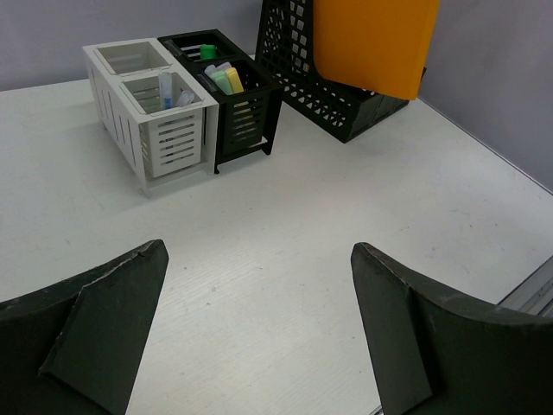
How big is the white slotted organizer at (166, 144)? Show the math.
Real size: about 21.0 cm
Edge pixels: (134, 41), (181, 176)
Apparent size = sqrt((181 - 134)^2 + (176 - 41)^2) = 143 px
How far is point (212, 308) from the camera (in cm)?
39.4
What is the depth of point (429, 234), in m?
0.523
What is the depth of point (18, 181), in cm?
46.2
